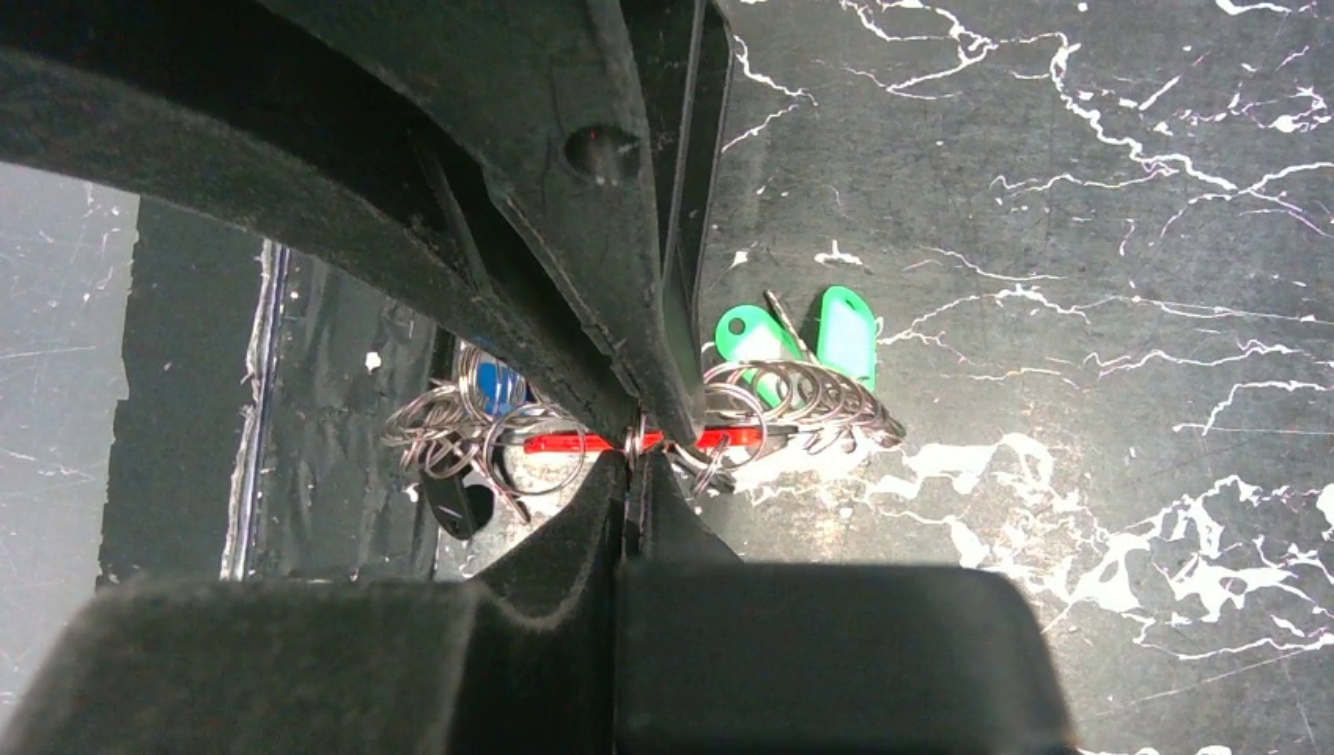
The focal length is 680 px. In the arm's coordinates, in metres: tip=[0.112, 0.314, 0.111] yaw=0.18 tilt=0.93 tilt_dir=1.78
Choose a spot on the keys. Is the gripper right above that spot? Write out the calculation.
Keys: pixel (845, 335)
Going straight down, the gripper lands at: (655, 447)
Offset right in the picture ≈ 0.065 m
Offset up in the picture ≈ 0.038 m
Picture right, in the arm's axes = (cos(yaw), sin(yaw)) = (cos(0.18), sin(0.18)) = (0.984, 0.179)
Picture up, in the arm's axes = (-sin(yaw), cos(yaw)) = (-0.179, 0.984)
Move = offset right × picture right + offset up × picture up = 0.065 × (0.984, 0.179) + 0.038 × (-0.179, 0.984) = (0.057, 0.049) m
New position = tip + move = (0.112, 0.314) + (0.057, 0.049) = (0.169, 0.363) m
Distance to move = √(0.057² + 0.049²) = 0.075 m
Lined up (within 0.02 m)? 0.075 ≥ 0.02, so no
